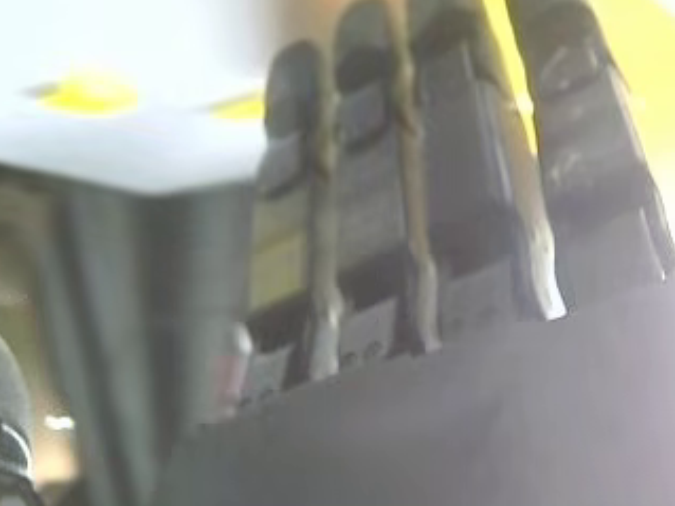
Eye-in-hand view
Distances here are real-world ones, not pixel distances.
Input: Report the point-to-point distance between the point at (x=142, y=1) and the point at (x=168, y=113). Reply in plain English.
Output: Taking depth into account, the point at (x=142, y=1) and the point at (x=168, y=113) are 17.1 centimeters apart.
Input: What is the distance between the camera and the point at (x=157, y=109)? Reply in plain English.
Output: Looking through the camera, the point at (x=157, y=109) is about 40.8 centimeters away.
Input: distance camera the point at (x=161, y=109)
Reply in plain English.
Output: The point at (x=161, y=109) lies at roughly 40.9 centimeters from the camera.
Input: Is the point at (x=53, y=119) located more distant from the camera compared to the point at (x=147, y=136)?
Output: no
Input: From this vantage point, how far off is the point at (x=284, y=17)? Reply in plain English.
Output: The distance between the camera and the point at (x=284, y=17) comes out to 29.7 centimeters.
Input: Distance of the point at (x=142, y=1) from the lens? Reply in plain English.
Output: From the lens, the point at (x=142, y=1) is about 25.6 centimeters away.
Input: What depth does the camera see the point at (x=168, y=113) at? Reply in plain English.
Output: From the viewpoint of this photo, the point at (x=168, y=113) is 42.4 centimeters away.
